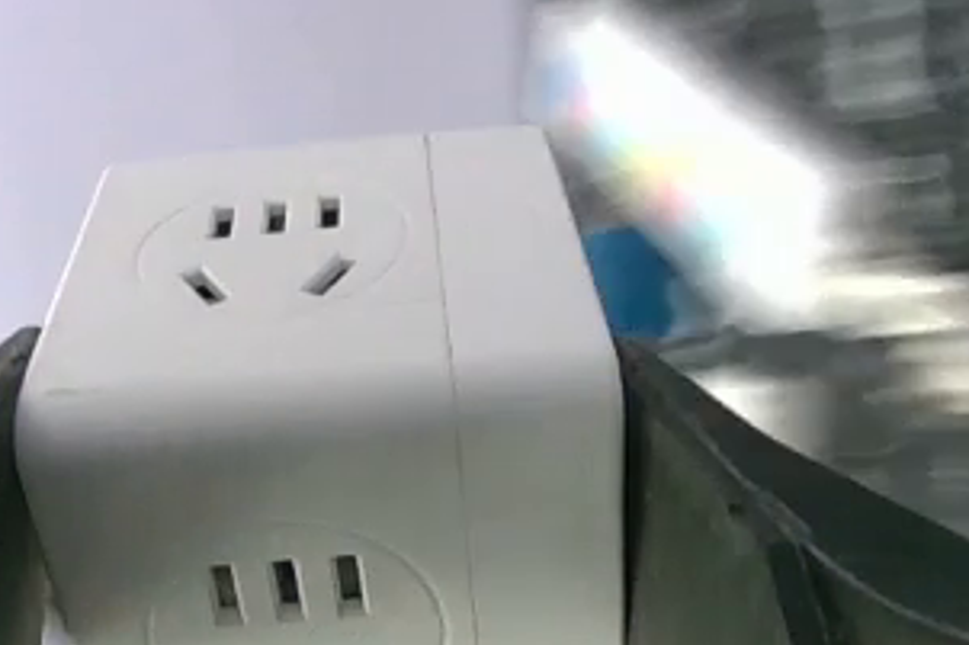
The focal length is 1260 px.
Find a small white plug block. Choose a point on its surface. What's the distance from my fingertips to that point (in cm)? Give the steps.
Where the fingertips would meet: at (334, 347), depth ≈ 14.9 cm
Small white plug block: at (319, 418), depth ≈ 11.0 cm
Forward = object depth - fingertip depth = 11.0 - 14.9 = -3.9 cm
Right of the fingertips ≈ -0.1 cm
Down from the fingertips ≈ 0.1 cm
Total distance = sqrt(forward^2 + right^2 + down^2) = sqrt((-3.9)^2 + (-0.1)^2 + 0.1^2) = 3.9 cm
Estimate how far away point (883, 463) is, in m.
0.544
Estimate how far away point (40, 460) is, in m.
0.113
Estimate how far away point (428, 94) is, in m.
0.961
